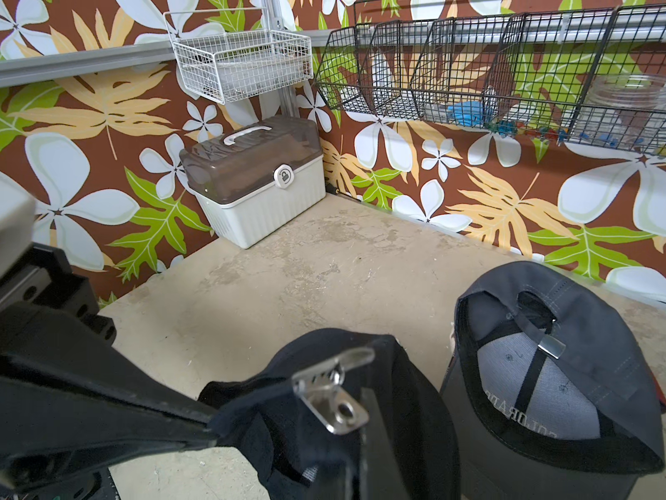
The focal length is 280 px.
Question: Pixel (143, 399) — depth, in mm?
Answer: It's roughly 118 mm from the lens.

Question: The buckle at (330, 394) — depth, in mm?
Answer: It's roughly 80 mm from the lens.

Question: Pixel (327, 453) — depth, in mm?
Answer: It's roughly 68 mm from the lens.

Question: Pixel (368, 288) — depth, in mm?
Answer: It's roughly 580 mm from the lens.

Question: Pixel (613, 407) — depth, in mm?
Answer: It's roughly 247 mm from the lens.

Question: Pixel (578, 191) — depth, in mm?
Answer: It's roughly 491 mm from the lens.

